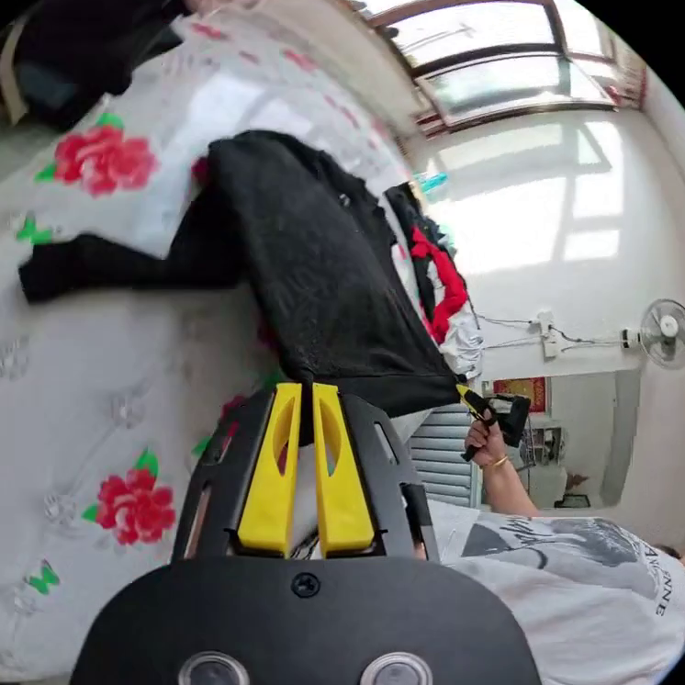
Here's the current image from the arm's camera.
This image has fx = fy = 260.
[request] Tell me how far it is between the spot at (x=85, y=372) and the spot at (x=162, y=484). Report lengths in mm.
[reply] 151
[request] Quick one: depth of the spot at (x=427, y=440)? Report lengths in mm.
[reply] 2216
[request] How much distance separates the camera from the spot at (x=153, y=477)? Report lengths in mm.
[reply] 207
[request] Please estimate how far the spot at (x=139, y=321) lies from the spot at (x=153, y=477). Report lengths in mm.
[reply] 180
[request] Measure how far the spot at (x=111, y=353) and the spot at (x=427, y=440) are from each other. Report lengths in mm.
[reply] 2431
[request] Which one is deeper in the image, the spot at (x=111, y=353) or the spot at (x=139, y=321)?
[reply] spot at (x=139, y=321)
